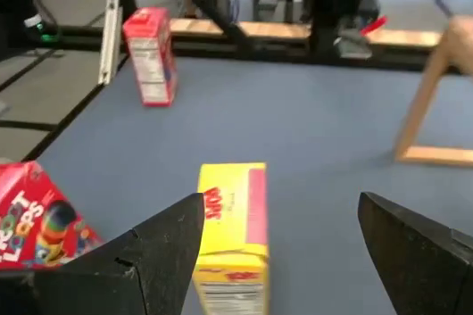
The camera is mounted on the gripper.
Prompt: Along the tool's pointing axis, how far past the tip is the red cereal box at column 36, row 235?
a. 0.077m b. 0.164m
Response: a

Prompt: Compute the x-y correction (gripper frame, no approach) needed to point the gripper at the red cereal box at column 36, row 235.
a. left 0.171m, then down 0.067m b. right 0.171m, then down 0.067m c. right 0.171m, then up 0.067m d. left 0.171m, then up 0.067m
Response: a

